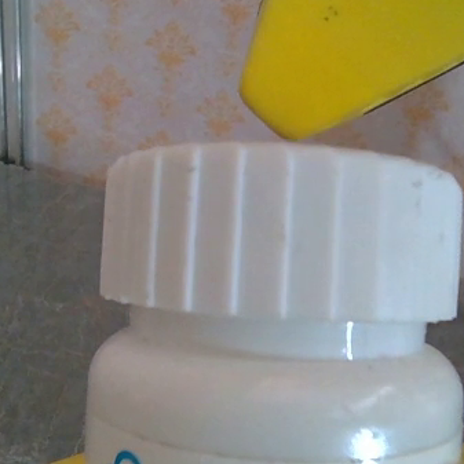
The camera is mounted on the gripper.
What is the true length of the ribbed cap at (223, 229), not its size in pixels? It comes to about 3.9 centimeters.
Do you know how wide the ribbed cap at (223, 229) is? Best guess: 1.6 centimeters.
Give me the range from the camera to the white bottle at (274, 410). Approximately 5.1 centimeters.
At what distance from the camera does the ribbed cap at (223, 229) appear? Roughly 4.8 centimeters.
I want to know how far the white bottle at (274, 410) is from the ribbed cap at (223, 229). I'd say 1.8 centimeters.
